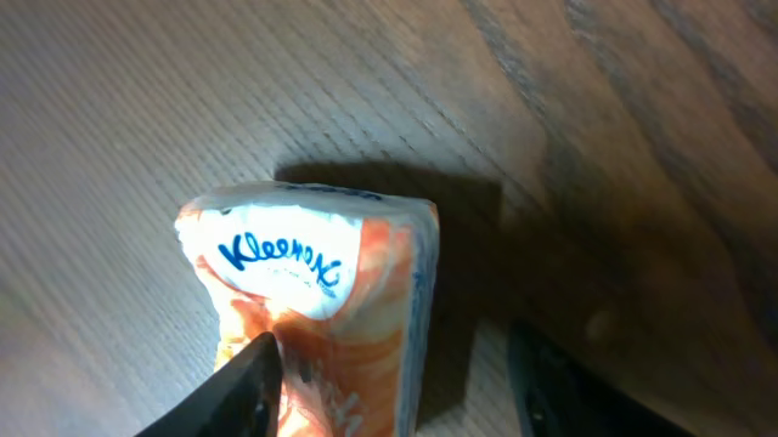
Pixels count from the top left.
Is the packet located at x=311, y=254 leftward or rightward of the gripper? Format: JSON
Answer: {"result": "left"}
